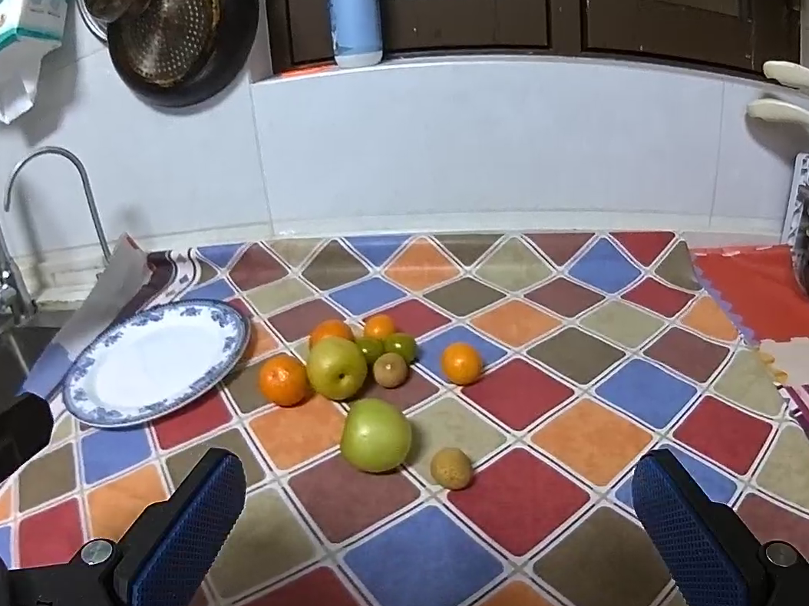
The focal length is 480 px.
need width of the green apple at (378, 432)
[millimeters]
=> Approximately 44 mm
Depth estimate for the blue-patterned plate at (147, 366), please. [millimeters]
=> Approximately 424 mm
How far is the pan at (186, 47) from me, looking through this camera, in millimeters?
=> Approximately 438 mm
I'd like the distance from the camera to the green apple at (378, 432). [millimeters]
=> Approximately 292 mm
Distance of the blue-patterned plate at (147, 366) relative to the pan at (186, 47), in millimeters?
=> Approximately 368 mm
